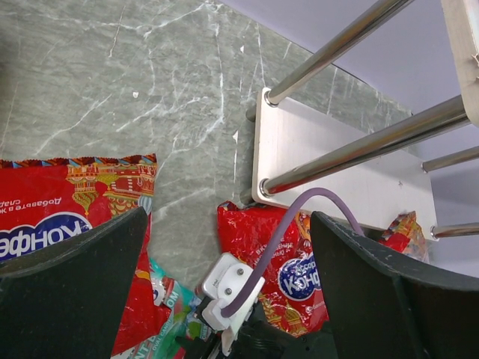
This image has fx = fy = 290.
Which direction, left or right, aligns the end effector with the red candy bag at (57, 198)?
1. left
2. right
1
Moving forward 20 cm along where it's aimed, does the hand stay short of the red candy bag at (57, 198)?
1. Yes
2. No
2
